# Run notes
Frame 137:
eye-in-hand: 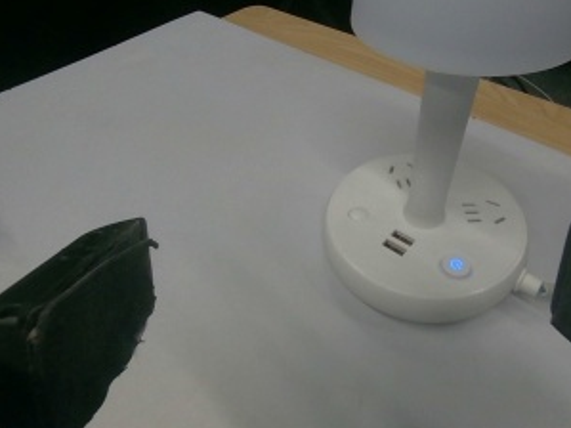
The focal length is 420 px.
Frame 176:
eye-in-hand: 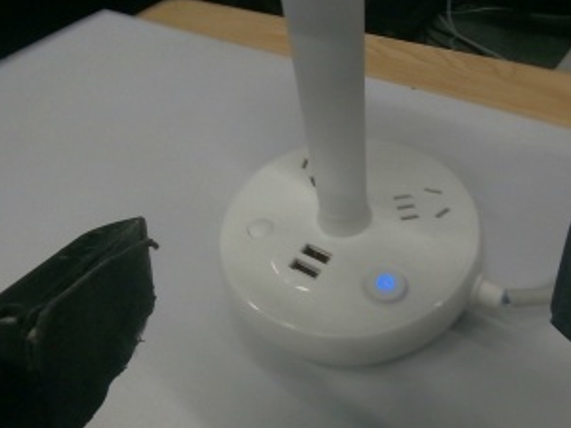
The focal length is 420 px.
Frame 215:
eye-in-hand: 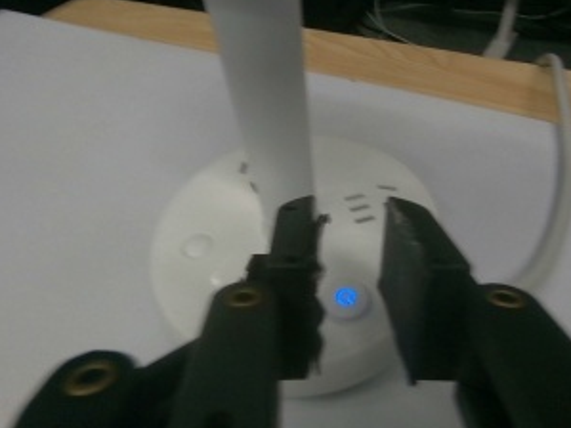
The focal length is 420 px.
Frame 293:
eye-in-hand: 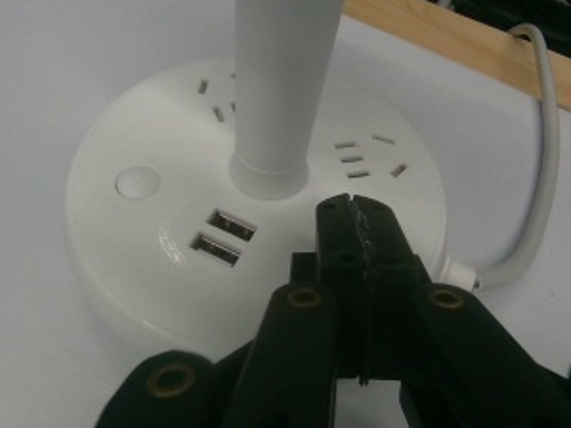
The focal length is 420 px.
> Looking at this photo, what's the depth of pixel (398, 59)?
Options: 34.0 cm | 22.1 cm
22.1 cm
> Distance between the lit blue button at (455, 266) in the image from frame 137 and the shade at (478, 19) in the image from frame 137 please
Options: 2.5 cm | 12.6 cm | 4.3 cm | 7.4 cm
12.6 cm
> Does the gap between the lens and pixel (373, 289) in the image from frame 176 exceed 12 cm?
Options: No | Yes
Yes
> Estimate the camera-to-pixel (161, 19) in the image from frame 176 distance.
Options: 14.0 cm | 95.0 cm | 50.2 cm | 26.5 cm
50.2 cm
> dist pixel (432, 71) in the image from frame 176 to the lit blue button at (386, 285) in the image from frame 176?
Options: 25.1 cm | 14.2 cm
25.1 cm
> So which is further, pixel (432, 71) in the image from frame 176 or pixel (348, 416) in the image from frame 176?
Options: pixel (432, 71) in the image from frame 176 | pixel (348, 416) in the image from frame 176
pixel (432, 71) in the image from frame 176
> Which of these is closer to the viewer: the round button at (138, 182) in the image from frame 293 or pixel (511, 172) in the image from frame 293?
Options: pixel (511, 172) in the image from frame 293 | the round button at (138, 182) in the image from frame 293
the round button at (138, 182) in the image from frame 293
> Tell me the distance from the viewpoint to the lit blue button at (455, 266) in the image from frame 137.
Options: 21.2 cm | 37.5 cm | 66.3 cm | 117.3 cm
21.2 cm
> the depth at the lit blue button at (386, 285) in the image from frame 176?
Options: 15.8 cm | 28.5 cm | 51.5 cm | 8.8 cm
15.8 cm
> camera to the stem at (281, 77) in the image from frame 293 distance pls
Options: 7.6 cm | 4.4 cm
7.6 cm
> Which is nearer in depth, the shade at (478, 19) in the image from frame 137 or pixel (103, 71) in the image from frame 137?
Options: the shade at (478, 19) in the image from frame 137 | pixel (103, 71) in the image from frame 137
the shade at (478, 19) in the image from frame 137
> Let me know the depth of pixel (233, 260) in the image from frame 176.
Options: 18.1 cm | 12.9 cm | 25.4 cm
18.1 cm
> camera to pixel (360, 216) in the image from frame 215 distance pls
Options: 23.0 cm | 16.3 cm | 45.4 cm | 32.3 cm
16.3 cm
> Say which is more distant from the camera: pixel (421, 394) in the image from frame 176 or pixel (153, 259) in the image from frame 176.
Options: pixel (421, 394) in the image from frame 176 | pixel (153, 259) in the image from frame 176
pixel (153, 259) in the image from frame 176
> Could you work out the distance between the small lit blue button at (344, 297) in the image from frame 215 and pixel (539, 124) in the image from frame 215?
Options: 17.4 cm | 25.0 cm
17.4 cm
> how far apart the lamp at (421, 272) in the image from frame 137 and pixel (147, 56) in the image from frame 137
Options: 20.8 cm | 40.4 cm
40.4 cm
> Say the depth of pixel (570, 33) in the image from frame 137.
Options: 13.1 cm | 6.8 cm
13.1 cm
